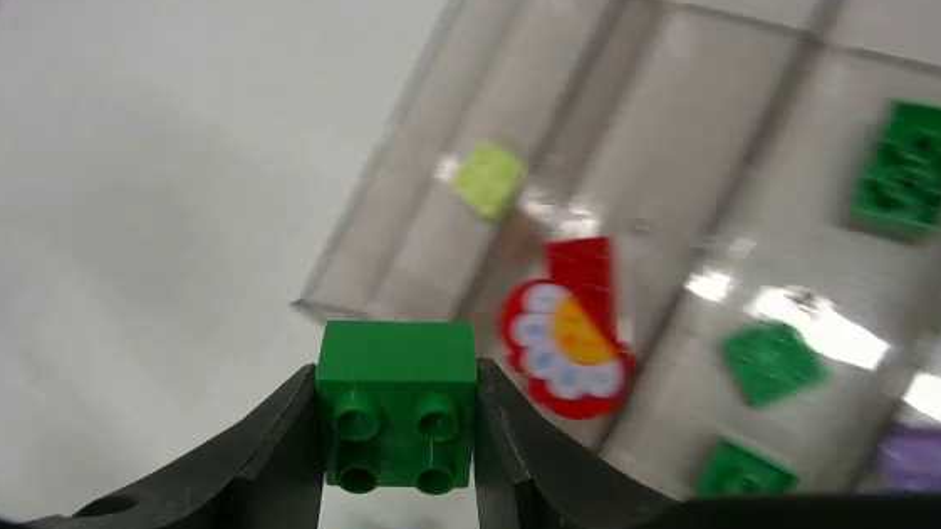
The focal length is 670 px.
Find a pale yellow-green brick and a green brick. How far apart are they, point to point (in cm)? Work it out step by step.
Pale yellow-green brick: at (490, 177), depth: about 34.2 cm
Green brick: at (396, 382), depth: about 12.8 cm
Offset in the image plane: about 8.5 cm
Depth offset = 34.2 - 12.8 = 21.4 cm
Distance = sqrt(offset in the image plane^2 + depth offset^2) = sqrt(8.5^2 + 21.4^2) = 23.0 cm
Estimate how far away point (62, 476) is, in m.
0.485
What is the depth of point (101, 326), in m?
0.490
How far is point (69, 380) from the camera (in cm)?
49.8
